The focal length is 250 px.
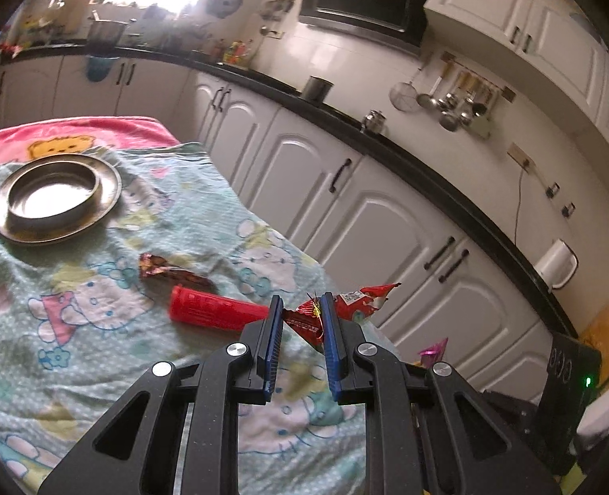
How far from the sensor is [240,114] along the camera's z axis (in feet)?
3.189

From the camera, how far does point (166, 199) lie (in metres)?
0.291

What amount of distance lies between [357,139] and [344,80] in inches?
32.54

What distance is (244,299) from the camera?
0.248 meters

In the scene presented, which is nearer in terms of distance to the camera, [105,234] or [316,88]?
[105,234]

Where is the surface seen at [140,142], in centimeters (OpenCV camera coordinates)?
(-32.1, -20.6, 37.0)

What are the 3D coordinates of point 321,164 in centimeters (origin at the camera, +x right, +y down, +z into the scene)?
(5.9, -28.6, 81.3)

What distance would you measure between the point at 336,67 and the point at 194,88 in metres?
0.871

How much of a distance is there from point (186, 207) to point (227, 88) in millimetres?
1025

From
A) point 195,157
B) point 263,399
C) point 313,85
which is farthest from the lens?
point 313,85

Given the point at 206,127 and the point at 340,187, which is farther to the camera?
the point at 206,127

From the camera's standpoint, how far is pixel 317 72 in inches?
50.32

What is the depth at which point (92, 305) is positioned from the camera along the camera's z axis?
0.145 meters

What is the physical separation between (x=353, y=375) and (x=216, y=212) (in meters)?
0.314

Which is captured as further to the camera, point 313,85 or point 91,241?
point 313,85

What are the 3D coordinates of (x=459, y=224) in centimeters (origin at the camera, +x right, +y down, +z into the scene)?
(43.9, -6.6, 59.3)

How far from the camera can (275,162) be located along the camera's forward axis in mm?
920

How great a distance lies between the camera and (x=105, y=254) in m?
0.186

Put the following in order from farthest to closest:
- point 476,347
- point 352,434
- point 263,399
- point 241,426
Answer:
point 476,347 → point 352,434 → point 241,426 → point 263,399

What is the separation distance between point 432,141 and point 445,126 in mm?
116

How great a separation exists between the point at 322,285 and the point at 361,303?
0.574 ft

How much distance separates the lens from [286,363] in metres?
0.213

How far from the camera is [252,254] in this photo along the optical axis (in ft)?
1.014
